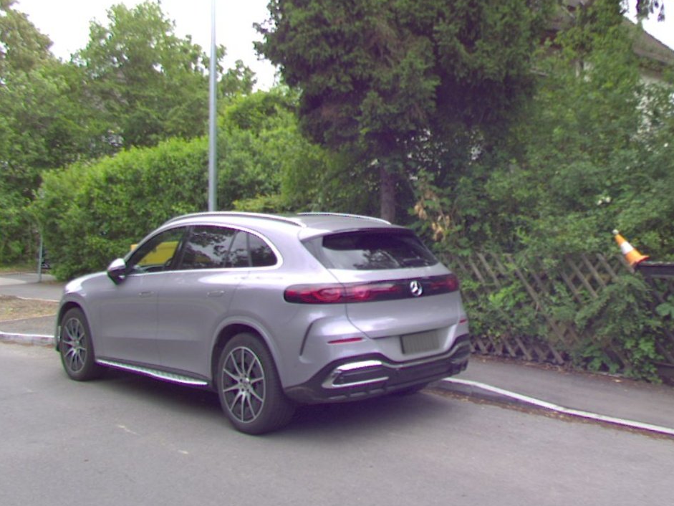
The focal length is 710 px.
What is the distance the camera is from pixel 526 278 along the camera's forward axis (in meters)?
7.45

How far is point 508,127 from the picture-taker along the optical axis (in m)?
8.99

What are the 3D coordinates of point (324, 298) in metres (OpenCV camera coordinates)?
(-0.07, 0.30, 4.96)

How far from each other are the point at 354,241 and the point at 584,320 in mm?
2759

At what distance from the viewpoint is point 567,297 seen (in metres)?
7.15

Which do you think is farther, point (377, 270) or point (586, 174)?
point (586, 174)

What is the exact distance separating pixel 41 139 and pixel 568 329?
2991 cm

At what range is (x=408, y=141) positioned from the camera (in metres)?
8.79

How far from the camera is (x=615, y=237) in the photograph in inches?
286

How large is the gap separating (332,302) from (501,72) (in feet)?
14.2

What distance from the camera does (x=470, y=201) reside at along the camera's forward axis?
8.26 m

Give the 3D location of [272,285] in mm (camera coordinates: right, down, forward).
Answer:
(-445, 224, 5125)

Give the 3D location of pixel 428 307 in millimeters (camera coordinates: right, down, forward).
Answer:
(697, 403, 5351)

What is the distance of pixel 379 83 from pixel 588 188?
116 inches

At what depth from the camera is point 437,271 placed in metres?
5.47

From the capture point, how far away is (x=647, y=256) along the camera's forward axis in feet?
21.7

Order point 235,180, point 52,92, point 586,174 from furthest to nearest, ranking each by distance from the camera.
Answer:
point 52,92 > point 235,180 > point 586,174

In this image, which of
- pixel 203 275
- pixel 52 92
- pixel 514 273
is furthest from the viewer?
pixel 52 92

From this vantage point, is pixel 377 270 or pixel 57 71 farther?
pixel 57 71

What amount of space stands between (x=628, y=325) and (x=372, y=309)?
2.95 m

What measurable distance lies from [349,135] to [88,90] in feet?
91.7

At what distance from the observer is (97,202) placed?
882 inches
